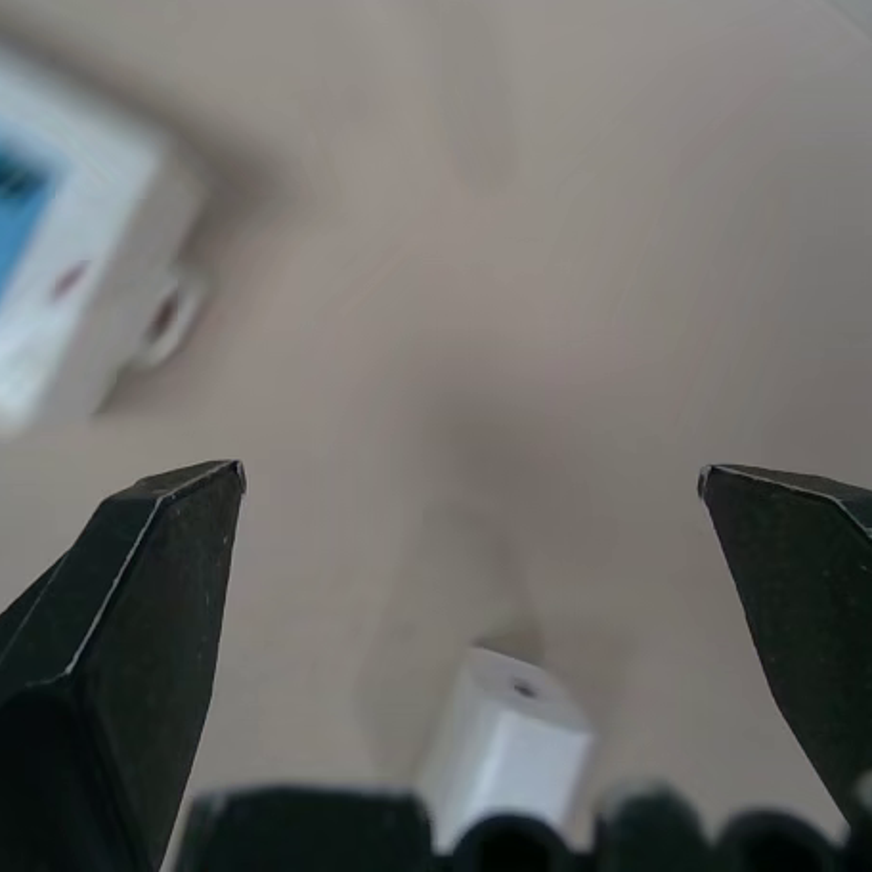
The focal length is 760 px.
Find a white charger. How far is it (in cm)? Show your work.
Location: (509, 750)
Endpoints: (435, 738), (575, 790)
Apparent size = √((575 − 435)² + (790 − 738)²) = 149 px
Actual size ≈ 3.3 cm
Depth = focal length × actual size / apparent size = 760 × 3.3 / 149 = 16.8 cm
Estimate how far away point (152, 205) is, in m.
0.147
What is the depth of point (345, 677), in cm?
17.7
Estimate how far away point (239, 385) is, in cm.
17.1
